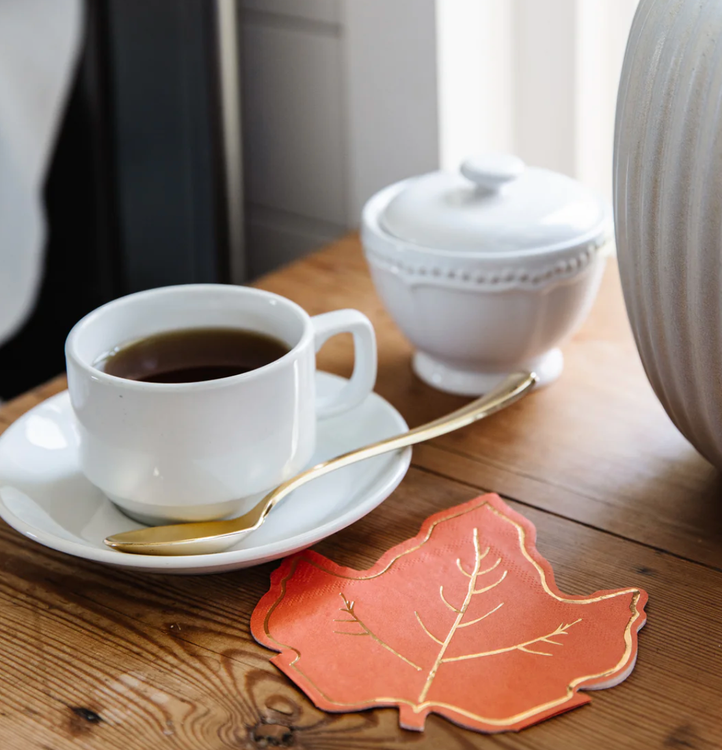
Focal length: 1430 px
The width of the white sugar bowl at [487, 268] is 0.100 metres.
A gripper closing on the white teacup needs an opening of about 0.082 metres.
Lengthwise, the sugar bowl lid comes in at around 0.093 metres.
